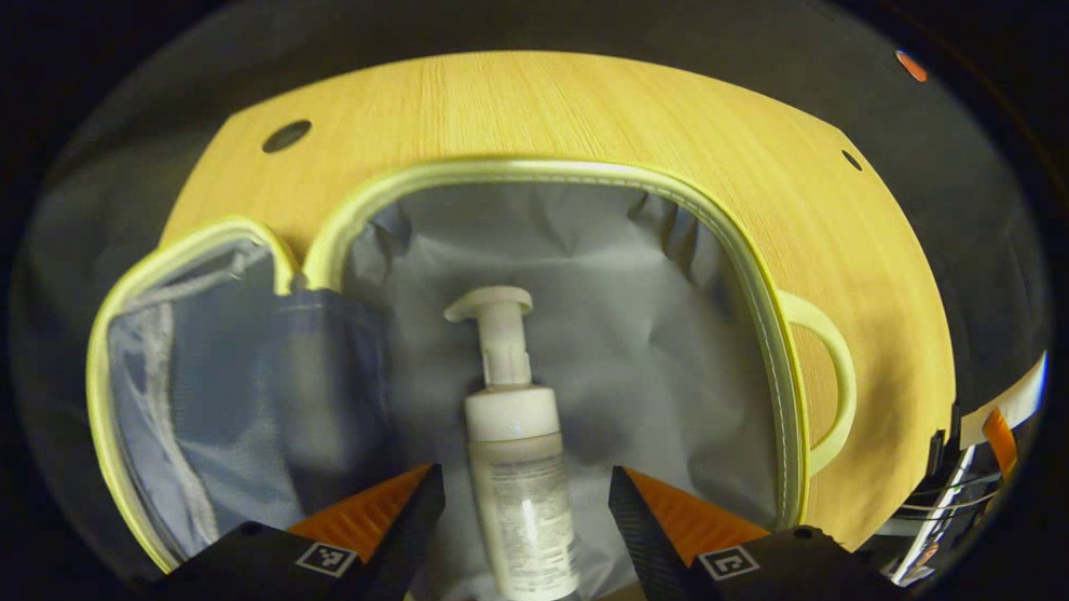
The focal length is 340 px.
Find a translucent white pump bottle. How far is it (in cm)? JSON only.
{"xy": [512, 410], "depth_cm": 15.2}
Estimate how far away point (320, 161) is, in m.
0.230
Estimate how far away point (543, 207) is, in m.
0.190
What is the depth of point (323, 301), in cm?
13.0
